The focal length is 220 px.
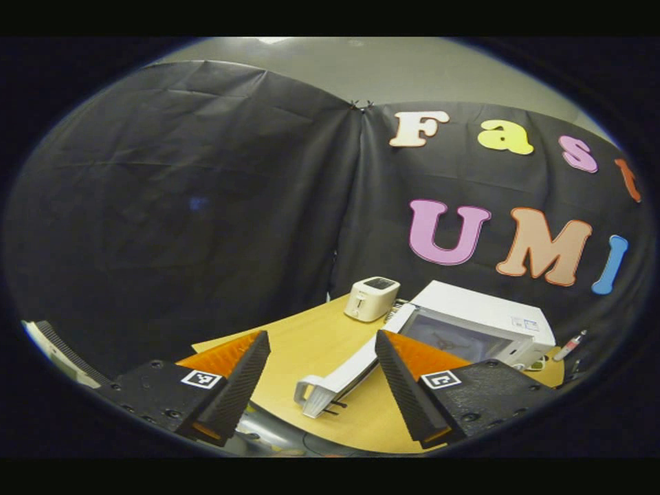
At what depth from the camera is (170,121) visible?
1.395 feet

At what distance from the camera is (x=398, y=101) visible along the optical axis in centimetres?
83.1

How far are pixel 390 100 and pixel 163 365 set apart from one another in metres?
1.27

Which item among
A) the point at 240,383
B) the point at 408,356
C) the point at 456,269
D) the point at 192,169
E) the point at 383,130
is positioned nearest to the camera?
the point at 240,383

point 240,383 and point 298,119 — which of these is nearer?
point 240,383

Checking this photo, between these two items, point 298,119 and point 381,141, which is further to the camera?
point 381,141

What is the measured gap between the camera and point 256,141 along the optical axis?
65.5 centimetres

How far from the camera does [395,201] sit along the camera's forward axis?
89.3 cm

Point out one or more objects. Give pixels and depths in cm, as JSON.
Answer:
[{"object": "wooden table", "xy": [311, 344], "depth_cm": 59.2}, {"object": "white microwave", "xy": [483, 323], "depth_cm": 37.4}, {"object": "white toaster", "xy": [371, 298], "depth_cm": 72.5}]

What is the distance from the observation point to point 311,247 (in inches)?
37.53

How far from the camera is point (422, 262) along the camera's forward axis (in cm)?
81.5

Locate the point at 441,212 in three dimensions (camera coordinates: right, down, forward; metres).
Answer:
(0.427, -0.152, 0.752)

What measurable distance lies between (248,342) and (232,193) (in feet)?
2.16

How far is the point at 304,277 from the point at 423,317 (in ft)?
2.03

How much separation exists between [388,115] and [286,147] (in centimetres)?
57.2

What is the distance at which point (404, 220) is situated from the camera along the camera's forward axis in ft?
2.84

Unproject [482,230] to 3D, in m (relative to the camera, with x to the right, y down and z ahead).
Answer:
(0.545, -0.070, 0.643)

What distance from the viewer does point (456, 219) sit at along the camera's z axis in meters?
0.71
